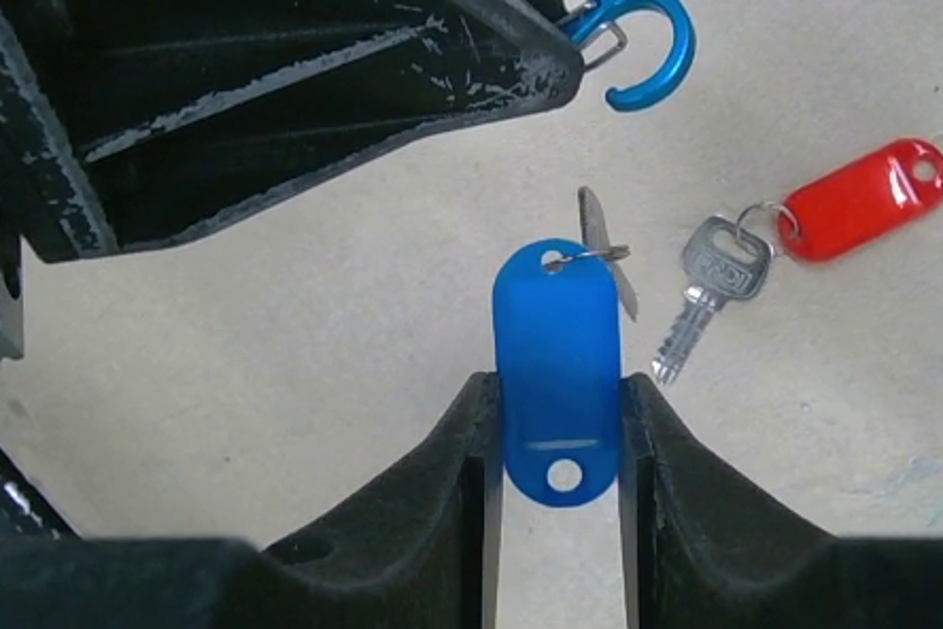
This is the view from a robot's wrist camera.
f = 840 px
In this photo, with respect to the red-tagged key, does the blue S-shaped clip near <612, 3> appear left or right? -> Left
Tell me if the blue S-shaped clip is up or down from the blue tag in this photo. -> Up
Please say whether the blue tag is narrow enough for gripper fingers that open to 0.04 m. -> Yep
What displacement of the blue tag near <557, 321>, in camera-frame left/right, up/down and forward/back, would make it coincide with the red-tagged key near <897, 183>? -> 0.093 m right, 0.036 m up, 0.086 m forward
